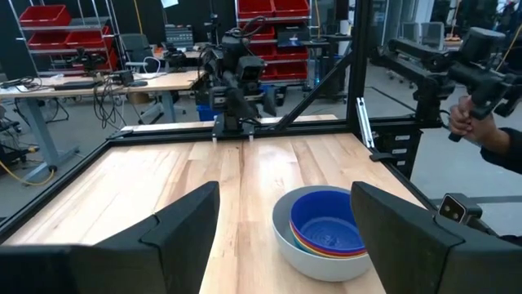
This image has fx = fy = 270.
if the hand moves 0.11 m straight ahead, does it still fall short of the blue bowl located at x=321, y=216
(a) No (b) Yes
(b)
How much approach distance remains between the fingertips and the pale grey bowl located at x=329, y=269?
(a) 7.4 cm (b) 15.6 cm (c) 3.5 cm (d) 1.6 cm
(b)
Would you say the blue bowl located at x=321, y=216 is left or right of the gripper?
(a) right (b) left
(a)
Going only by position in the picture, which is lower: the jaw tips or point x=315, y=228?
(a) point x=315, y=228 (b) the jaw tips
(a)
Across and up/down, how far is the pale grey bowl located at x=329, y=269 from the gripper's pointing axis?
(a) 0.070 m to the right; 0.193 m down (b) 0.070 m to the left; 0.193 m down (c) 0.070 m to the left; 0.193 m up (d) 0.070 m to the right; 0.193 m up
(a)
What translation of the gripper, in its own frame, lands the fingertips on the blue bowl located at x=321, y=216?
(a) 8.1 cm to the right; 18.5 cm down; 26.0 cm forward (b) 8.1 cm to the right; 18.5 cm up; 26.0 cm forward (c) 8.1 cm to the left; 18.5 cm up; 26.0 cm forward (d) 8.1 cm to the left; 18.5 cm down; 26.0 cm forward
(a)
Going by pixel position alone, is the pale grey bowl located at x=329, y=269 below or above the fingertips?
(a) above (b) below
(b)
